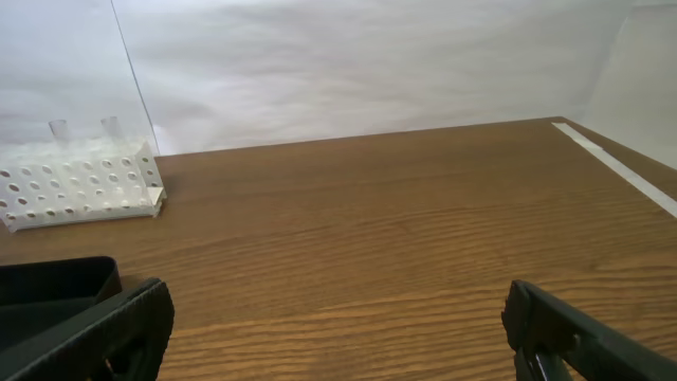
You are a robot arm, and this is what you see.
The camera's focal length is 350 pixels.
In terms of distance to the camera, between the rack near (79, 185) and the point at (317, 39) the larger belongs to the point at (317, 39).
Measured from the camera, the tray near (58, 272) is 31.4 centimeters away.
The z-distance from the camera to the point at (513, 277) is 33.1 centimeters.
